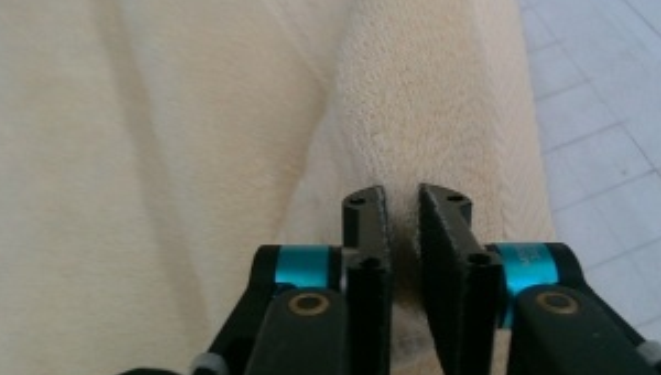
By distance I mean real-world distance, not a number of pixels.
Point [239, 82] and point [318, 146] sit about 5.6 cm from each other.
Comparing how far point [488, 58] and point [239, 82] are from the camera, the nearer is point [488, 58].
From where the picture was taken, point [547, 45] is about 17.1 cm away.
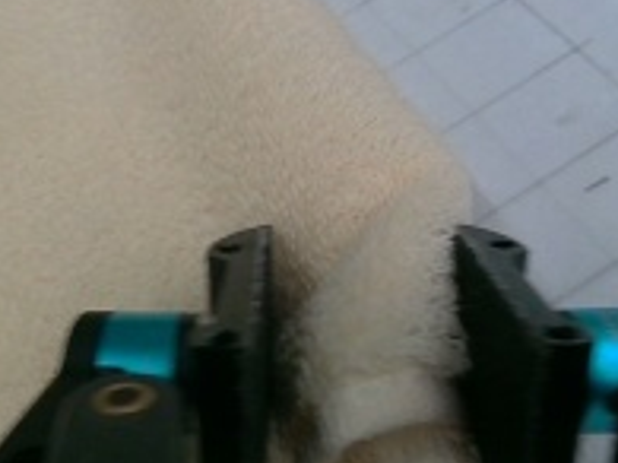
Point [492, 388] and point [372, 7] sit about 9.7 cm from each other.
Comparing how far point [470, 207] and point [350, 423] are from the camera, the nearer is point [350, 423].
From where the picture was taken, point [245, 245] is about 9.6 cm away.
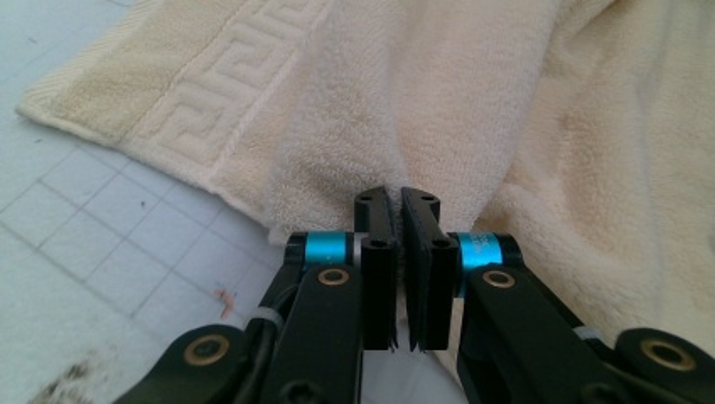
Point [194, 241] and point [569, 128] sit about 17.6 cm from each other.
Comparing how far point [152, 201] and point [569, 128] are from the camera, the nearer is point [152, 201].
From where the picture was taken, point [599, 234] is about 13.7 cm away.
